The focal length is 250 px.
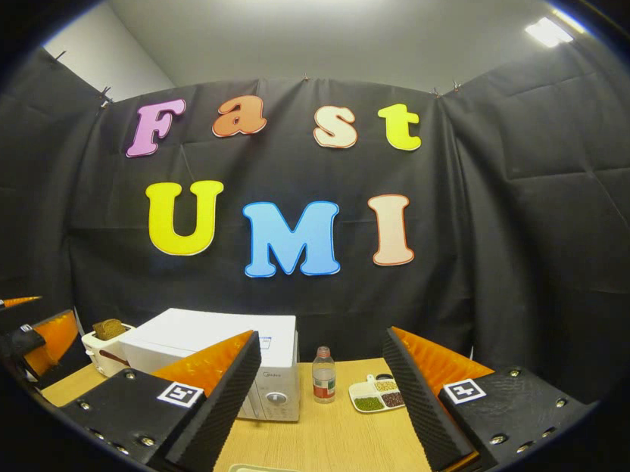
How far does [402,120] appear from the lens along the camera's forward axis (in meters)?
0.932

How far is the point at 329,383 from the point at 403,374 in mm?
519

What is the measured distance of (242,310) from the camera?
81.8 cm

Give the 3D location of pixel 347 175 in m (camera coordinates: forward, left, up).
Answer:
(0.888, -0.122, 0.262)

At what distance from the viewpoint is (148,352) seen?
364 millimetres

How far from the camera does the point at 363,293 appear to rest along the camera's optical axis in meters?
0.849

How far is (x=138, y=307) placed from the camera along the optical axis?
76.6 cm

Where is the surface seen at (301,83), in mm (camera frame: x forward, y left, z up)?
(914, 66, 800)

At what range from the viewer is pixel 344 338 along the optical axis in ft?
2.718

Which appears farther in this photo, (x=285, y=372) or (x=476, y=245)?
(x=476, y=245)

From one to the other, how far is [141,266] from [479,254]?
1.280 m

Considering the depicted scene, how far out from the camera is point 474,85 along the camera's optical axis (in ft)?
2.405

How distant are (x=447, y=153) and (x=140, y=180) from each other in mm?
1321

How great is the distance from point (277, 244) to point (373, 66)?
1747 mm

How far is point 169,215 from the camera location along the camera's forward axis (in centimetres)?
80.6

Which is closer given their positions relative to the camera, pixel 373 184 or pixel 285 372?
pixel 285 372

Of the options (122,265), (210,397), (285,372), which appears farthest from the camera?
(122,265)

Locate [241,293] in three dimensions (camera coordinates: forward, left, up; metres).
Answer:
(0.822, 0.263, -0.237)

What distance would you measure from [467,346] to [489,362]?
0.565 feet

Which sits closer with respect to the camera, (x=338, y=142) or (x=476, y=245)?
(x=476, y=245)

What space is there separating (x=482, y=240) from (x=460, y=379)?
0.833m

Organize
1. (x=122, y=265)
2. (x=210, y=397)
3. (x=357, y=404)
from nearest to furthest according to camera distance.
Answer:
(x=210, y=397)
(x=357, y=404)
(x=122, y=265)

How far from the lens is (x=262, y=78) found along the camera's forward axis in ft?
2.968
